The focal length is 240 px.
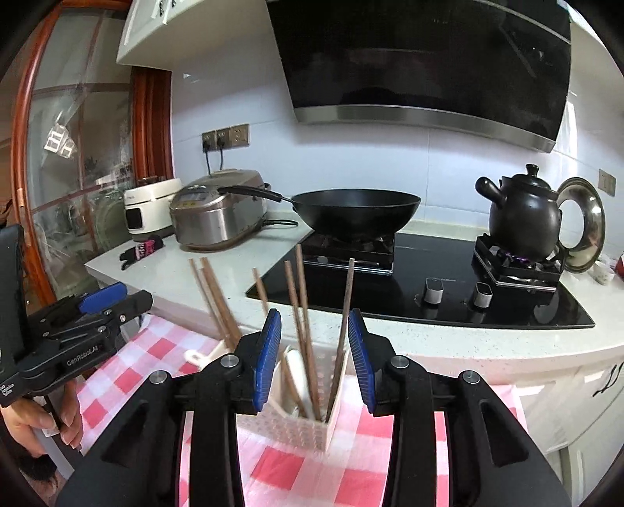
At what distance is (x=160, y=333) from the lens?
1.543 feet

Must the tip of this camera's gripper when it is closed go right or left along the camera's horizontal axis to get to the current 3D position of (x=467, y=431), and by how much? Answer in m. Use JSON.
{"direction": "right", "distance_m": 0.047}

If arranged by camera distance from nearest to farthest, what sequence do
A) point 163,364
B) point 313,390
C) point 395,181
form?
point 313,390, point 163,364, point 395,181

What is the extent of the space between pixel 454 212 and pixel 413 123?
346 mm

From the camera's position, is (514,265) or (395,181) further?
(395,181)

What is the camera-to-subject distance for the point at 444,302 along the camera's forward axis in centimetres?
39.6

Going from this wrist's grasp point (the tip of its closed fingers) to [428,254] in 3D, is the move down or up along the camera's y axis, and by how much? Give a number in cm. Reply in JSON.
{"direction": "up", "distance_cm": 4.5}

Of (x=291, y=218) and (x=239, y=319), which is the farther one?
(x=291, y=218)

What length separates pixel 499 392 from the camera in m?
0.282

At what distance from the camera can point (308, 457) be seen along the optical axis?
0.243 meters

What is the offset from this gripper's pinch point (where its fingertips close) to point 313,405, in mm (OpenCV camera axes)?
(-2, 136, 115)

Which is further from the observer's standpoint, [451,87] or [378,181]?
[378,181]

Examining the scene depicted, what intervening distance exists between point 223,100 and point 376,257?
911mm

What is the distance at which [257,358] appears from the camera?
8.8cm

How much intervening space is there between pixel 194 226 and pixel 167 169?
664mm

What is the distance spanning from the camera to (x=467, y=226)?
0.739 meters

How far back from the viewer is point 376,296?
0.432 meters

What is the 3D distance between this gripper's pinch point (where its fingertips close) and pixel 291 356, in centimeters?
16.0

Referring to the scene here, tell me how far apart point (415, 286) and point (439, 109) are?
0.519m

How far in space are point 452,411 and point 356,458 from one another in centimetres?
27.5

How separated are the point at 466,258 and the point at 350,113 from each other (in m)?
0.552

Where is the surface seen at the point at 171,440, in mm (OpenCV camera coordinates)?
(-45, 58, 50)

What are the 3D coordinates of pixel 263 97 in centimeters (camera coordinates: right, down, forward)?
(-19.5, -62.6, 77.6)

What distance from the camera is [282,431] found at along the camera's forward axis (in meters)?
0.240

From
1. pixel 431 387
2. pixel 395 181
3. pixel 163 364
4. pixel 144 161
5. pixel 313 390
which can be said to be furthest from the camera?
pixel 144 161

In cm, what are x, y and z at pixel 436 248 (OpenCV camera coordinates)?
(35.9, -2.7, 63.8)

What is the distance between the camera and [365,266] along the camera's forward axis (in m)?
0.522
